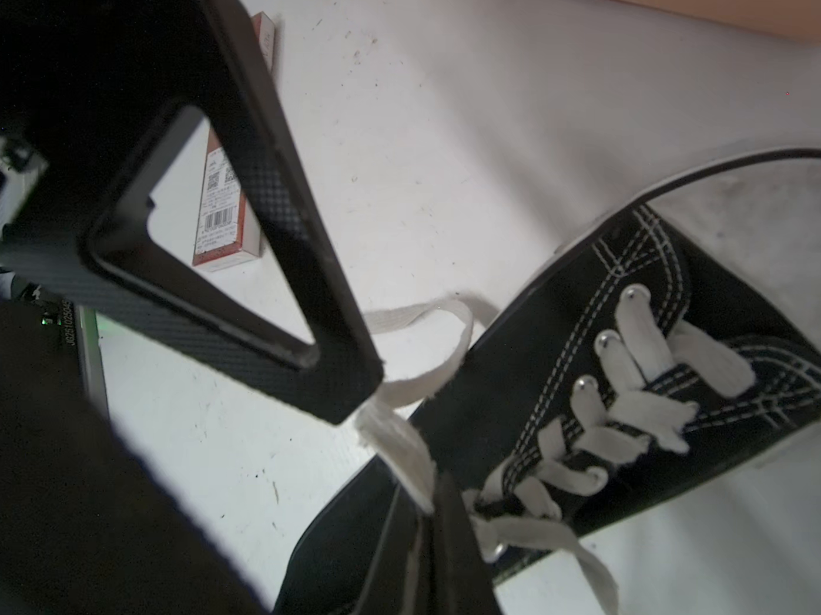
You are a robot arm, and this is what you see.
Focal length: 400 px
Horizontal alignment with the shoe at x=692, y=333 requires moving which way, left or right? right
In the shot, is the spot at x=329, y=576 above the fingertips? no
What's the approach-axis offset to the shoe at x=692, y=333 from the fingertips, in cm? approx. 3.6 cm
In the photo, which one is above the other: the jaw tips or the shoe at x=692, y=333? the shoe at x=692, y=333
